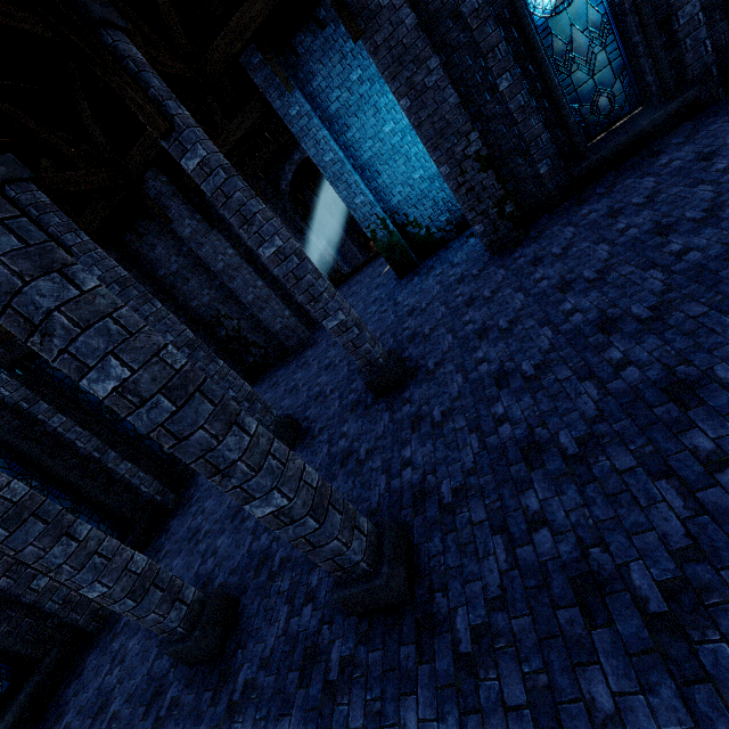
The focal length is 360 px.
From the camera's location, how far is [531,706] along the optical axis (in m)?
2.57

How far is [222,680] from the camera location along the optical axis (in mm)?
4566

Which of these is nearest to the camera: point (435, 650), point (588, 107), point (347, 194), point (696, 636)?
point (696, 636)

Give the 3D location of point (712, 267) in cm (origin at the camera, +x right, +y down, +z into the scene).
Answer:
(421, -118, 441)

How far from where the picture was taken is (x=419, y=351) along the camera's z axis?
7766mm

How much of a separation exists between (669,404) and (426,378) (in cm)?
371

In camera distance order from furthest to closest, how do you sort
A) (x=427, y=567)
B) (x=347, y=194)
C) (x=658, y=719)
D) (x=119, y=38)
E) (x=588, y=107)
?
1. (x=347, y=194)
2. (x=588, y=107)
3. (x=119, y=38)
4. (x=427, y=567)
5. (x=658, y=719)

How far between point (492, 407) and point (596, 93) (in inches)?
305

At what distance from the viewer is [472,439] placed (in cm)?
487

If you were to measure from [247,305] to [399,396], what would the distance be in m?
9.08

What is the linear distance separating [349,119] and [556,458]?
11.0 meters

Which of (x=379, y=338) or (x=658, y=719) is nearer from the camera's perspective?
(x=658, y=719)

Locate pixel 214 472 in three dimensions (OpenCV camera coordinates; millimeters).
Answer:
(-1257, 903, 3059)

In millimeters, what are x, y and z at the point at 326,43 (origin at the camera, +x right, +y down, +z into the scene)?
(-1033, -8680, 9867)

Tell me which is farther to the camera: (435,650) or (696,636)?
(435,650)

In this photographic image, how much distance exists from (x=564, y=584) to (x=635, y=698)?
75cm

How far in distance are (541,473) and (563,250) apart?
5011mm

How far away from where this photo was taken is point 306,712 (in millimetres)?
3578

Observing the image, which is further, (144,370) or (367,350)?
(367,350)

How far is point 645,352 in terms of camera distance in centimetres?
413

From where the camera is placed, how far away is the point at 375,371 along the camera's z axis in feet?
23.4

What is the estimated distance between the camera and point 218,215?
46.1 feet

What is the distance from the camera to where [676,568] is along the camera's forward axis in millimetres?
2619
